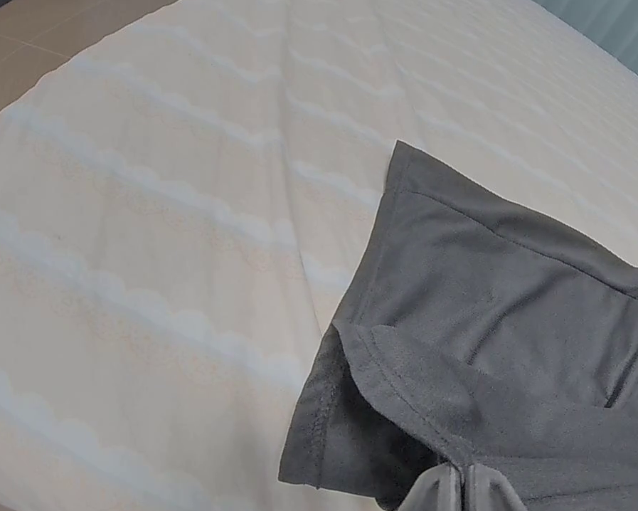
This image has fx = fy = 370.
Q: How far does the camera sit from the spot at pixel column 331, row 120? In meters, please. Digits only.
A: 0.326
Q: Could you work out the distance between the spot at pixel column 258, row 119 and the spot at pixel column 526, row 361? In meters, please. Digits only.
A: 0.277
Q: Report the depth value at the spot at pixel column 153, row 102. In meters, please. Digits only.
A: 0.294
